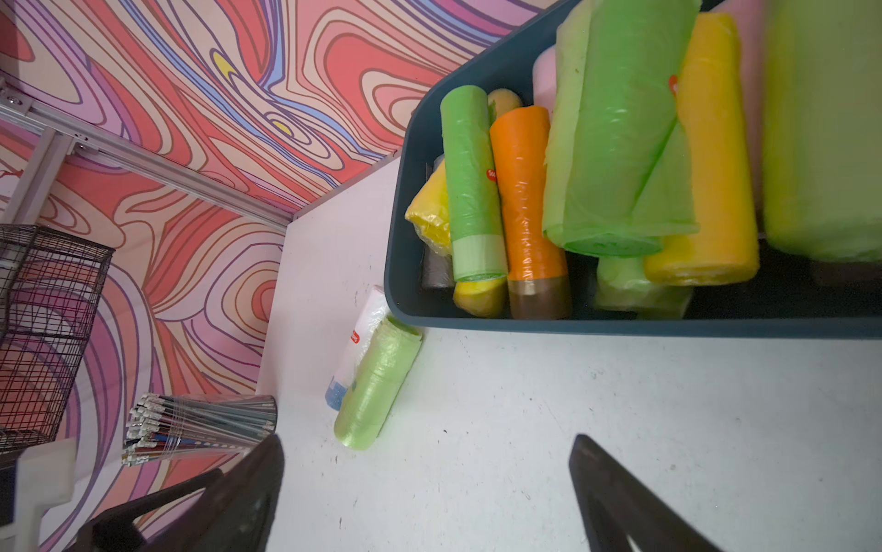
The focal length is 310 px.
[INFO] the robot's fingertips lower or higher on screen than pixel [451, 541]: higher
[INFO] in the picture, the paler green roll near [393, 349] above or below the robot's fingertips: above
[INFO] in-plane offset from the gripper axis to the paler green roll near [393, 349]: 4 centimetres to the left, 12 centimetres down
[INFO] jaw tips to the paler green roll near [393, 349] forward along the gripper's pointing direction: 20 centimetres
